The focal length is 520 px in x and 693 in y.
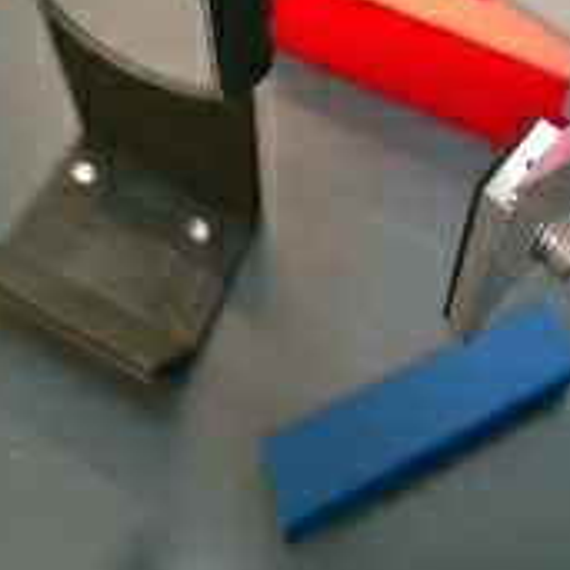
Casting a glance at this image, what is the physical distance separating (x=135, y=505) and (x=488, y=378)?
16.4cm

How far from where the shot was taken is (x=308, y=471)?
0.715 ft

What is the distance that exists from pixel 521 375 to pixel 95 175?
0.243 m

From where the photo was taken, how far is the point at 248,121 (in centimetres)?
25.0

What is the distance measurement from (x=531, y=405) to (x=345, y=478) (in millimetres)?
92

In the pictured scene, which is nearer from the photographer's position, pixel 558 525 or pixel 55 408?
pixel 558 525

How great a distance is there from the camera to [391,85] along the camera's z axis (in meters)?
0.333

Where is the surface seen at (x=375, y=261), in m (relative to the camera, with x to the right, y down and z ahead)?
(0.050, -0.010, 0.286)

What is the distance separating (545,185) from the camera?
3.72 inches

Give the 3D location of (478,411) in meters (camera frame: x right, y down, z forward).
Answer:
(0.086, 0.042, 0.227)

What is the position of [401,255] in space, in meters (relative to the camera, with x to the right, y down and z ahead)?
(0.065, -0.013, 0.287)

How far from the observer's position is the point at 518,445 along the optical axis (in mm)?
240

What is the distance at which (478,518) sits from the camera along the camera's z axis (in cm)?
22.7

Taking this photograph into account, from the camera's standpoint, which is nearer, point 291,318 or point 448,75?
point 291,318

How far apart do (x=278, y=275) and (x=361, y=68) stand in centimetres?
12.7

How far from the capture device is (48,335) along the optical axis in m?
0.272

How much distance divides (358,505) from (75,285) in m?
0.163

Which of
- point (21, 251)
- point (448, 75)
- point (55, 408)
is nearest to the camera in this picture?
point (55, 408)

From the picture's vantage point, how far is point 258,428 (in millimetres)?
248

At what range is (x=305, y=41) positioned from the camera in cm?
34.6

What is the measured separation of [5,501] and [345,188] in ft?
0.685

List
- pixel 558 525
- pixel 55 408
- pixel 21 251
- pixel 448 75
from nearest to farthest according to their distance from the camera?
pixel 558 525, pixel 55 408, pixel 21 251, pixel 448 75

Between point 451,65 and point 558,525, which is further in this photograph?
point 451,65
